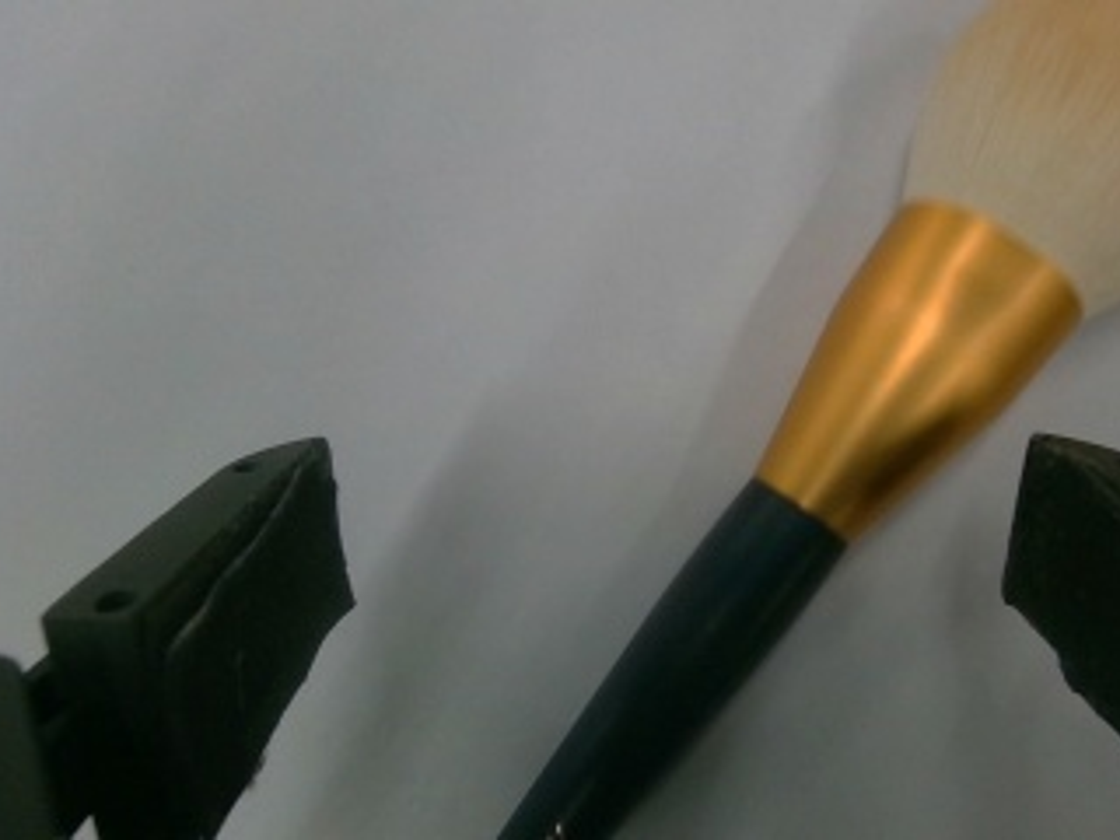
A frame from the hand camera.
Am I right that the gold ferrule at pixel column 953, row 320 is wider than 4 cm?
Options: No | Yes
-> No
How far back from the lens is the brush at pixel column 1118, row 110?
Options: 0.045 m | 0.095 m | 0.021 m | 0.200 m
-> 0.095 m
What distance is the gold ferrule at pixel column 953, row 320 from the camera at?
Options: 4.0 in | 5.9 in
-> 4.0 in
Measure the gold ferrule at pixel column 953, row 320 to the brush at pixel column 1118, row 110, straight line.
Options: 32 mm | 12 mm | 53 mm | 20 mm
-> 32 mm
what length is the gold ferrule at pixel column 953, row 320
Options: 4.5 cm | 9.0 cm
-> 4.5 cm
